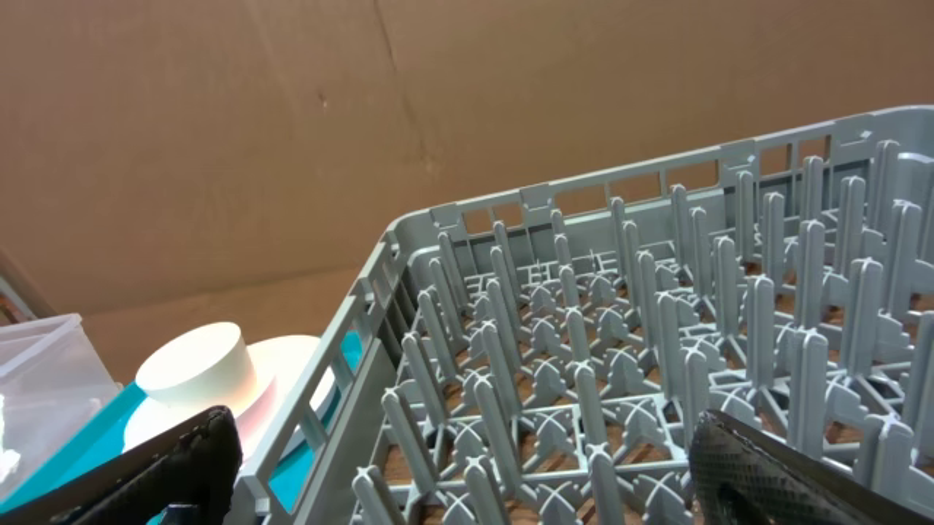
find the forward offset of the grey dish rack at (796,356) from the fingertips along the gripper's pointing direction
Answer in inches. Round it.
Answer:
5
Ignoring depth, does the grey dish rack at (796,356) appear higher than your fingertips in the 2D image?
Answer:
yes
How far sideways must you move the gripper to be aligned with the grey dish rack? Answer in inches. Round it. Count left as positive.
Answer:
-6
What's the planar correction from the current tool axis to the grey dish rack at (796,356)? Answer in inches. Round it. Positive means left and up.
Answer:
(-6, -3)
